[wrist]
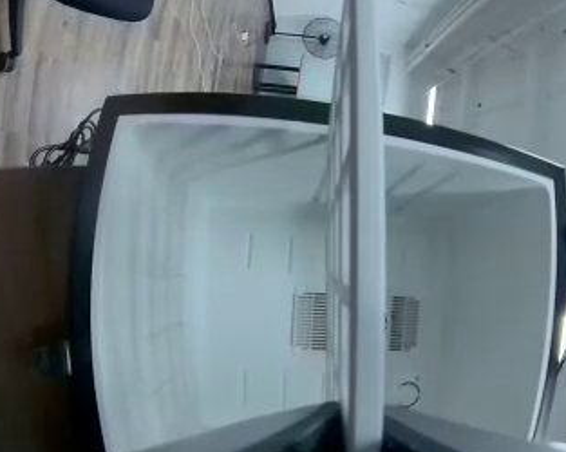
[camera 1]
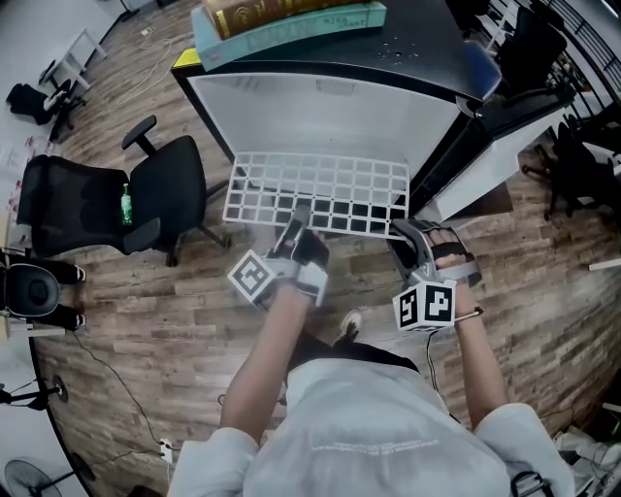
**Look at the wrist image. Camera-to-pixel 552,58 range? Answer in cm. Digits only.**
209

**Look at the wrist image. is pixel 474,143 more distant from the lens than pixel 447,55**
no

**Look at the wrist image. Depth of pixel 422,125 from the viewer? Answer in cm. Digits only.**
21

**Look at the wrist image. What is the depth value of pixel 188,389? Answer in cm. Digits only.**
34

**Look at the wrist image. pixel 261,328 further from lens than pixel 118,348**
yes

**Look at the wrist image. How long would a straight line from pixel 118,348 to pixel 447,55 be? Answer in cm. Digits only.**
553

